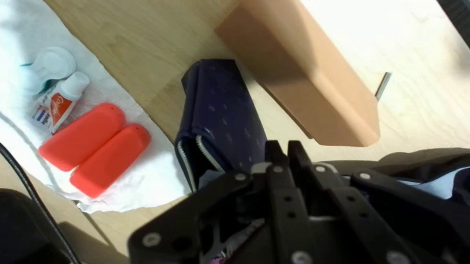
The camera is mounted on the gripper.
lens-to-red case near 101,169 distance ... 312 millimetres
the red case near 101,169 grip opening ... 38 millimetres
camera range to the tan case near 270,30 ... 193 millimetres
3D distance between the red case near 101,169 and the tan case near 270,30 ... 245 millimetres
